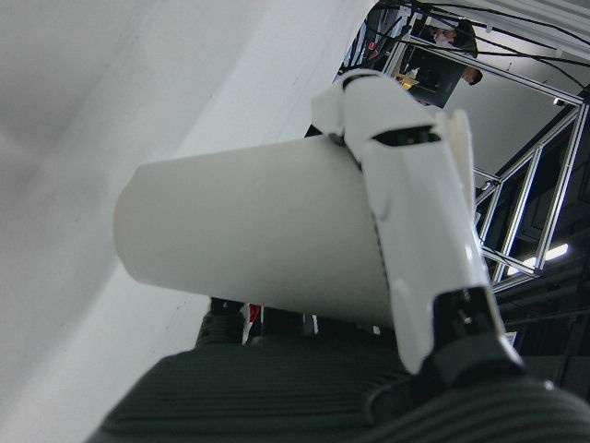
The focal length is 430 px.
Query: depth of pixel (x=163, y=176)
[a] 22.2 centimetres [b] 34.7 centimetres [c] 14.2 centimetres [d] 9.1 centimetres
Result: [c]
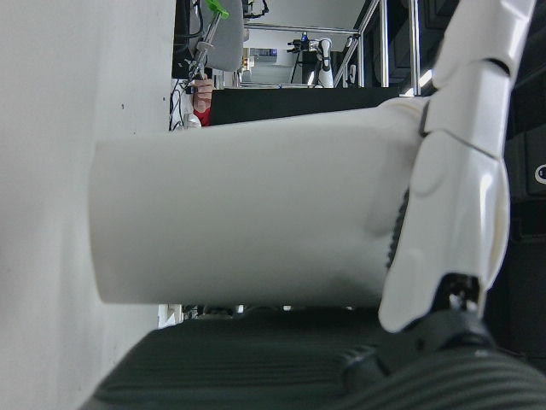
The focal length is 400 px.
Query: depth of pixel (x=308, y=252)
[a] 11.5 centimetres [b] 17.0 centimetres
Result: [a]
